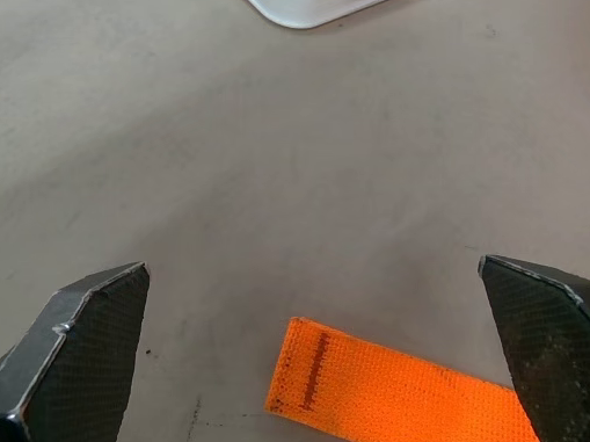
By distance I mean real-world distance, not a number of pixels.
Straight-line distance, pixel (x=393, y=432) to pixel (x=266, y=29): 0.155 m.
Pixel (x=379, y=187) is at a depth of 0.149 m.
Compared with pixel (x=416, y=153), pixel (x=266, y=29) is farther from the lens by 0.030 m.
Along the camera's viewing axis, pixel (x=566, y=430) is 0.074 m out.
